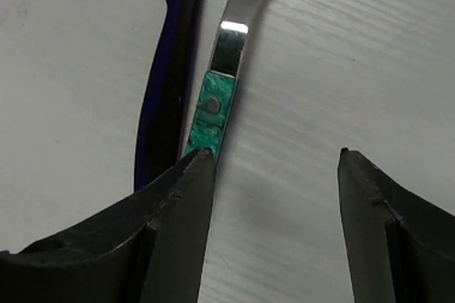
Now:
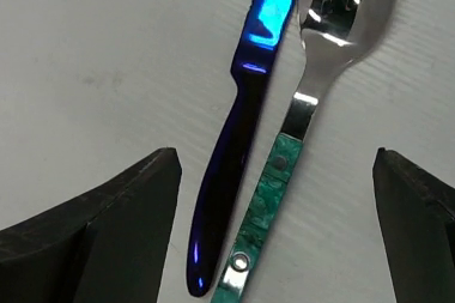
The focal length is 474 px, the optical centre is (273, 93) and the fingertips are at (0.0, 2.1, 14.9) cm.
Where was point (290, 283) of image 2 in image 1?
[246, 217]
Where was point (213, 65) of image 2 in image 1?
out of view
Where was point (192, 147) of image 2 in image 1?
[118, 79]
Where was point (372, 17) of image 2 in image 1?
out of view
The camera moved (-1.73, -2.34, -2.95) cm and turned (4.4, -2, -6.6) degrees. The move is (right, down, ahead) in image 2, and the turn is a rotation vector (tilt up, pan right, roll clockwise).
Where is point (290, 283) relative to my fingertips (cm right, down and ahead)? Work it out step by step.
Same point in image 1: (246, 217)
Lens distortion: small
With the camera's turn undone = (246, 217) rotated by (-4.4, 2, 6.6) degrees = (246, 253)
Parallax in x = 246 − 290 = -44 px
Pixels from centre = 246 − 273 = -27 px
Depth = (focal length × move right − pixels from centre × move ahead) / parallax = (474 × (-1.73) − (-27) × (-2.95)) / (-44) = (-820.02 − 79.65) / (-44) = -899.67 / (-44) = 20.4 cm
Right of the camera = (x − centre x) × depth / focal length = (290 − 273) × 20.4 / 474 = 0.7 cm
Down from the camera = (y − centre y) × depth / focal length = (283 − 93) × 20.4 / 474 = 8.2 cm
From the fingertips = (right, down, depth) − fingertips = (0.7, 8.2, 20.4) − (0.0, 2.1, 14.9) = (0.7, 6.1, 5.5) cm
Between the fingers? no
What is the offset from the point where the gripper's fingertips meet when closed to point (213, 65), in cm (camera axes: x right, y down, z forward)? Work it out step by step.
Same point in image 1: out of view, so can't triangulate
Depth ≈ 22.3 cm
Right of the camera = (x − centre x) × depth / focal length = (213 − 273) × 22.3 / 474 = -2.8 cm
Down from the camera = (y − centre y) × depth / focal length = (65 − 93) × 22.3 / 474 = -1.3 cm
From the fingertips = (right, down, depth) − fingertips = (-2.8, -1.3, 22.3) − (0.0, 2.1, 14.9) = (-2.8, -3.4, 7.4) cm
Between the fingers? no
